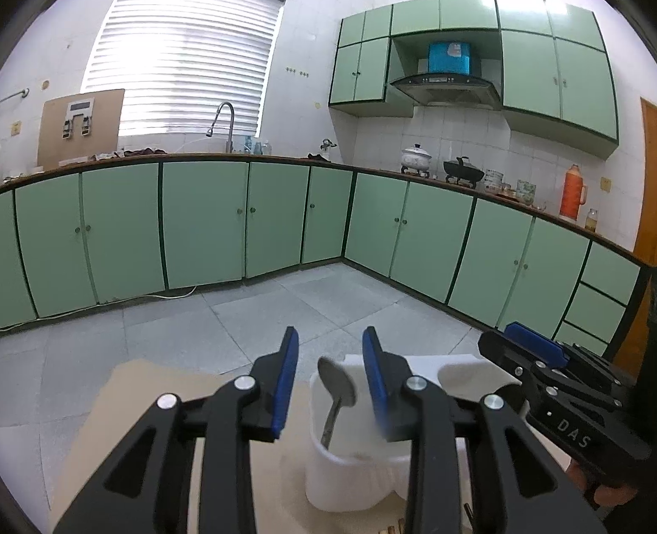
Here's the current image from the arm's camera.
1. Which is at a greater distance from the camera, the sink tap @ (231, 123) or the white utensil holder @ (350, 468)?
The sink tap.
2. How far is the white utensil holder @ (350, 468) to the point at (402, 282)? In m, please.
Approx. 1.73 m.
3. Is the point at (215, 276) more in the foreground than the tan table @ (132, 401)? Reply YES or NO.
NO.
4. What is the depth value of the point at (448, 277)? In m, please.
Approx. 1.48 m.
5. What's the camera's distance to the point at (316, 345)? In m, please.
Approx. 1.12 m.
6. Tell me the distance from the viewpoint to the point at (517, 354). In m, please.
Approx. 0.12 m.
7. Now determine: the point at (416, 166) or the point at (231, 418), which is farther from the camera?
The point at (416, 166).
